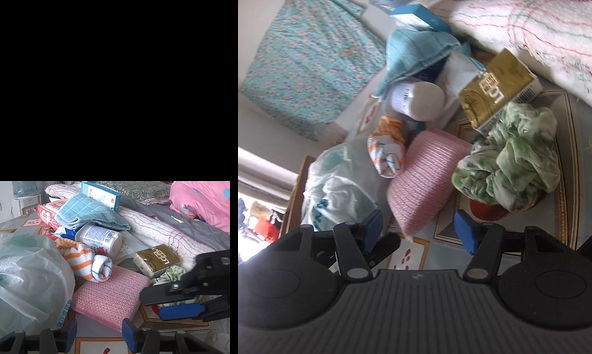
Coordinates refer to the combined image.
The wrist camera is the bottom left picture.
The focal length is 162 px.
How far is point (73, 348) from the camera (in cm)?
17.5
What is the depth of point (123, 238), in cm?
30.6
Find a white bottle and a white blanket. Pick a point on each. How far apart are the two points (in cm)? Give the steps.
White bottle: at (100, 240), depth ≈ 25.0 cm
White blanket: at (158, 229), depth ≈ 31.9 cm
Offset across the image ≈ 13.5 cm
Depth offset = 31.9 − 25.0 = 6.9 cm
Distance = √(offset across the image² + depth offset²) = √(13.5² + 6.9²) = 15.2 cm
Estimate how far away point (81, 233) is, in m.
0.265
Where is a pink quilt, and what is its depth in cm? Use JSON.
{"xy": [223, 199], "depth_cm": 46.9}
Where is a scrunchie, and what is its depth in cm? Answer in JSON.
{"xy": [173, 274], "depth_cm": 23.0}
